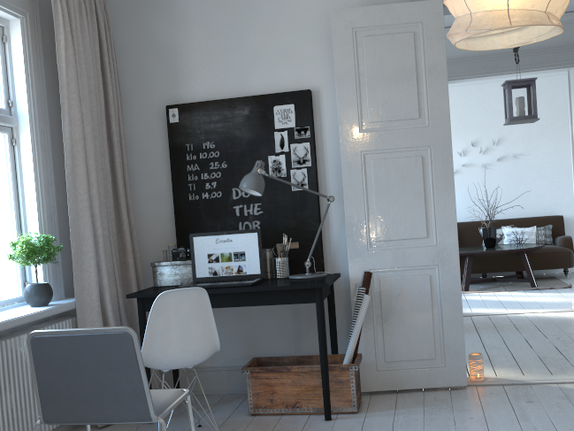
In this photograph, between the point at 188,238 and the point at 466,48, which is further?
the point at 188,238

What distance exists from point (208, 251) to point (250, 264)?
0.89 feet

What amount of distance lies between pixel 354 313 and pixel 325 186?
0.86m

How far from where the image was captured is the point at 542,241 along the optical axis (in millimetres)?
11070

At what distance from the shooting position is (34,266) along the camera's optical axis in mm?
4374

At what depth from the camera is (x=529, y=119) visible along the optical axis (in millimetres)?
6083

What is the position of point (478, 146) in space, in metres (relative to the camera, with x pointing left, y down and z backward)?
(-2.77, -1.00, -11.66)

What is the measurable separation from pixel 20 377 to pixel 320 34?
9.00 feet

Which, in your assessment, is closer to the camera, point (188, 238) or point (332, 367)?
point (332, 367)

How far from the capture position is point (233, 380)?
5093 millimetres

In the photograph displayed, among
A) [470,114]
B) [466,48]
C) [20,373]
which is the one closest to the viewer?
[466,48]

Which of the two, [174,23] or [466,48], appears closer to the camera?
[466,48]

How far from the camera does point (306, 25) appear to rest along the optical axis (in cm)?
500

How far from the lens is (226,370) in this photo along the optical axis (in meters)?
5.09

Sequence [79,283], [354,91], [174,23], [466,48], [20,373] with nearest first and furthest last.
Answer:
1. [466,48]
2. [20,373]
3. [79,283]
4. [354,91]
5. [174,23]

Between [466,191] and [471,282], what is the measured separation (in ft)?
6.68

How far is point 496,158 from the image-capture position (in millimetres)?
11623

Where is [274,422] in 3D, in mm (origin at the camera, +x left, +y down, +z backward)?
(68, 1148, -4302)

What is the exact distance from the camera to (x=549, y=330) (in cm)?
667

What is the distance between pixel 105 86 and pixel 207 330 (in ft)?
6.09

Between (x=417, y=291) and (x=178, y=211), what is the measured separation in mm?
1605

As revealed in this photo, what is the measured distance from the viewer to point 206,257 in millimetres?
4734

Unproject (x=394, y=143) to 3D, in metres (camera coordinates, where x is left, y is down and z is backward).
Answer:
(-0.64, -0.43, -4.79)
